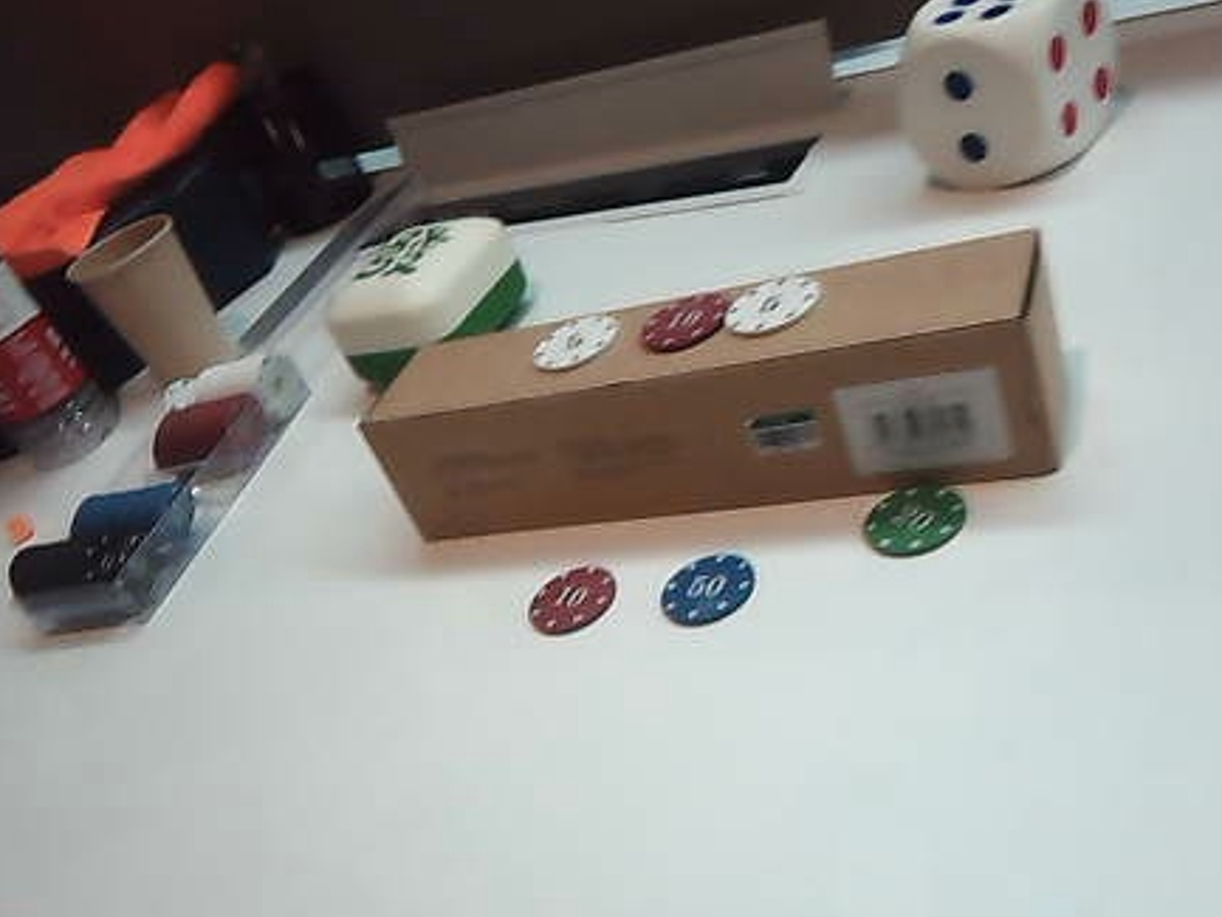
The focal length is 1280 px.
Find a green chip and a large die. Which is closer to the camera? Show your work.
Green chip: pixel (910, 520), depth: about 48.0 cm
Large die: pixel (1008, 69), depth: about 60.1 cm
Compare the depths: 48.0 < 60.1
Closer to the camera: green chip
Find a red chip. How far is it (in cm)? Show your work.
Position in the image: (684, 323)
Edges: (642, 340), (725, 306)
Size in the image = sqrt((725 - 642)^2 + (340 - 306)^2) = 90 px
Physical size: about 3.6 cm
Distance = focal length * physical size / size in the image = 1280 * 3.6 / 90 = 51.2 cm
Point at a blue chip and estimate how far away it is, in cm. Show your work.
Position in the image: (709, 588)
Edges: (663, 611), (752, 567)
Size in the image = sqrt((752 - 663)^2 + (611 - 567)^2) = 99 px
Physical size: about 3.8 cm
Distance = focal length * physical size / size in the image = 1280 * 3.8 / 99 = 49.1 cm
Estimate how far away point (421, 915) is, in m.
0.426
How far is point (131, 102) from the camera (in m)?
1.108
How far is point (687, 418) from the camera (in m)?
0.507
